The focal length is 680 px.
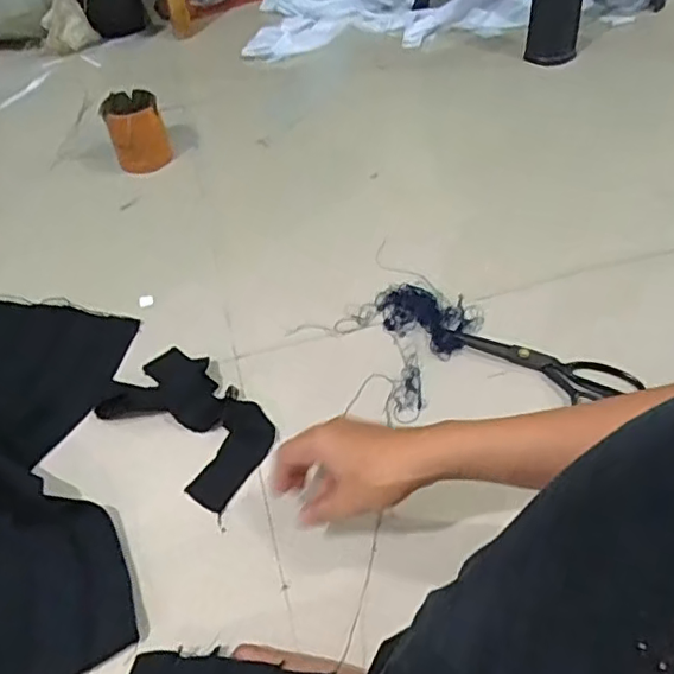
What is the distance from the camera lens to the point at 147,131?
0.971 meters

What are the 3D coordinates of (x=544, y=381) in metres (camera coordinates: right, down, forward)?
(0.220, 0.047, 0.723)

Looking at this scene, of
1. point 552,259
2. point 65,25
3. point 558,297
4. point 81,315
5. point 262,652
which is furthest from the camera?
point 552,259

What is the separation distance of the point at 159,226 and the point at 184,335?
9.13 inches

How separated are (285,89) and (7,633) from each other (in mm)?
965

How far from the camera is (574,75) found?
117.9 cm

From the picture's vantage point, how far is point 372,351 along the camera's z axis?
768 millimetres

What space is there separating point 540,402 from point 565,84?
725 mm

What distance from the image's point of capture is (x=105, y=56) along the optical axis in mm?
1214

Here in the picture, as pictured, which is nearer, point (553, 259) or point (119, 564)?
point (119, 564)

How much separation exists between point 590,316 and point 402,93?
0.575 metres

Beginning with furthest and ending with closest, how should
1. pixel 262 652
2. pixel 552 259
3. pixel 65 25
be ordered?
pixel 552 259 → pixel 65 25 → pixel 262 652

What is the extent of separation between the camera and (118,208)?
3.148ft

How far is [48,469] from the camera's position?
684 mm

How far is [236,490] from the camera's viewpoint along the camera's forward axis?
2.170ft

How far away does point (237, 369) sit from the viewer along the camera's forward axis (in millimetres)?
755

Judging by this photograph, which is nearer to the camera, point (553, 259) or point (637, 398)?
point (637, 398)

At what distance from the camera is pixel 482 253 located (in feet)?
4.985

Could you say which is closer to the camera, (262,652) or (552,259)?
(262,652)

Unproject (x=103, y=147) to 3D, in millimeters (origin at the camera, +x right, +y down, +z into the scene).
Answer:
(-364, -296, 1063)

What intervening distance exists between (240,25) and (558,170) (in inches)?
26.93

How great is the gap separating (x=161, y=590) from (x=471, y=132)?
3.424 ft

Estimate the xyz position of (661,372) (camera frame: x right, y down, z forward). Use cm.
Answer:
(45.2, 4.9, 94.8)
